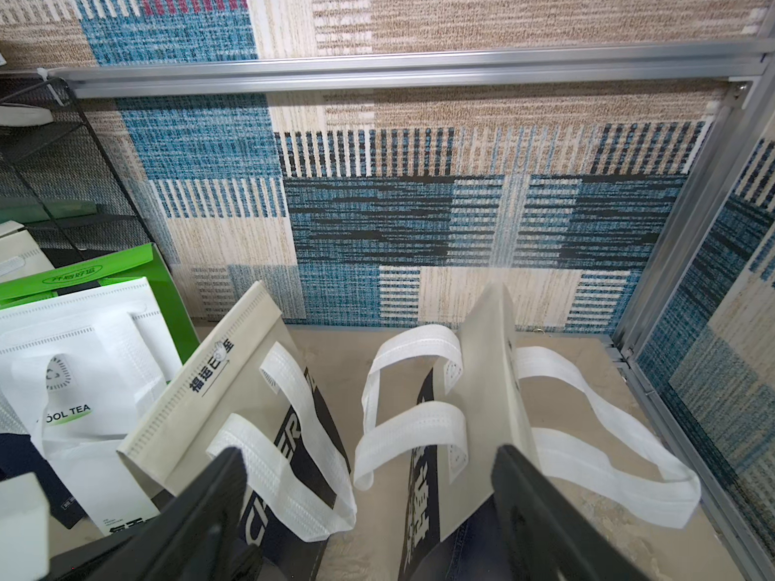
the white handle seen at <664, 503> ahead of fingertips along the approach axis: 6.3 cm
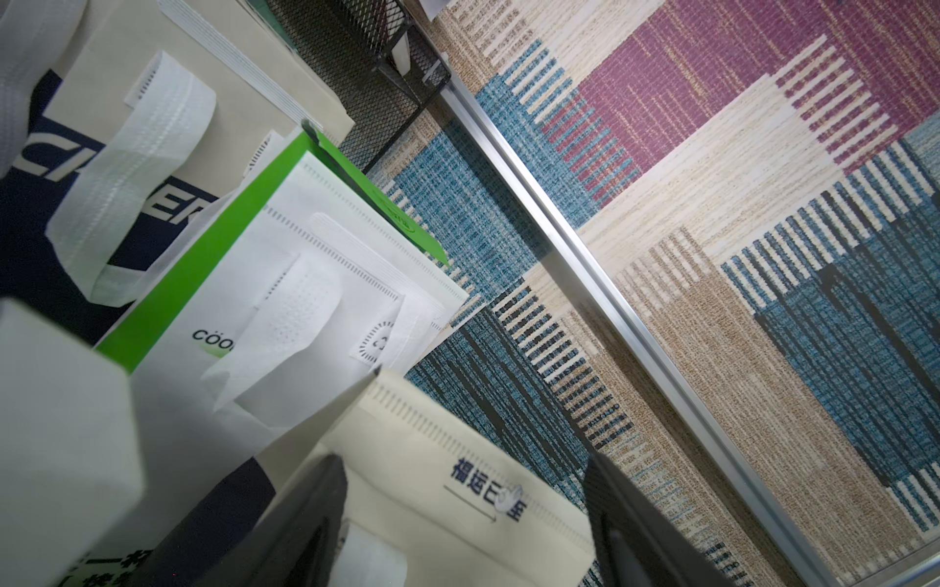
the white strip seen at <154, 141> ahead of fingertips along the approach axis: 10.2 cm
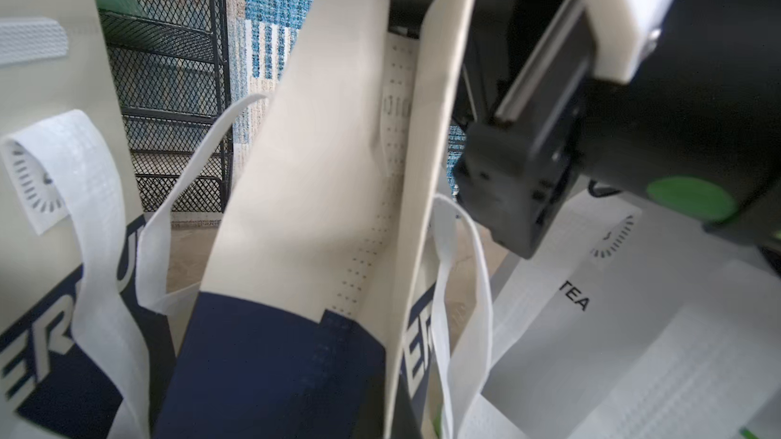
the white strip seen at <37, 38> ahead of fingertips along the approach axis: 3.4 cm
